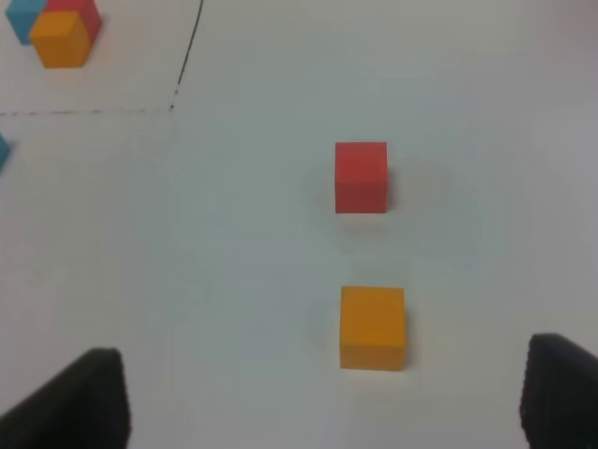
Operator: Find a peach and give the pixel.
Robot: Peach not visible
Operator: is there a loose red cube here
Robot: Yes
